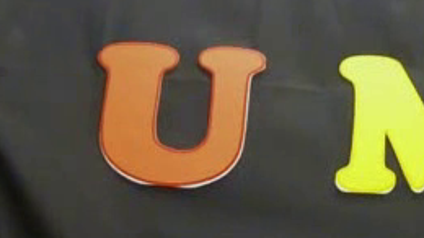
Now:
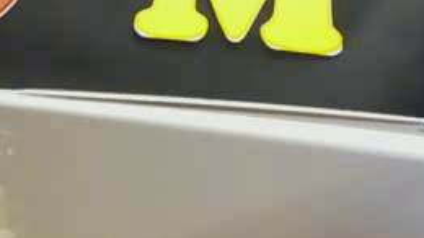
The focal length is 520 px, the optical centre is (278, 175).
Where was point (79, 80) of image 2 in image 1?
[292, 231]
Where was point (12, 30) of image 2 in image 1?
[233, 184]
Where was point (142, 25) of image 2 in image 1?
[342, 181]
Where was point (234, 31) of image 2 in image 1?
[417, 183]
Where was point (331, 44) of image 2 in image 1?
out of view
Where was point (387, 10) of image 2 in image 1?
out of view
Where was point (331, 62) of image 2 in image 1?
out of view
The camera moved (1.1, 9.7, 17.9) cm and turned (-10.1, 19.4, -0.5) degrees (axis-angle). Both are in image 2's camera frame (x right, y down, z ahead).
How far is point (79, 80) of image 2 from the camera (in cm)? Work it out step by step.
In image 1: (292, 231)
Lens distortion: too large to triangulate
Depth by eye ≈ 72.0 cm
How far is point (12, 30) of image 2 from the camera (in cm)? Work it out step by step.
In image 1: (233, 184)
Lens distortion: too large to triangulate
Depth by eye ≈ 66.6 cm
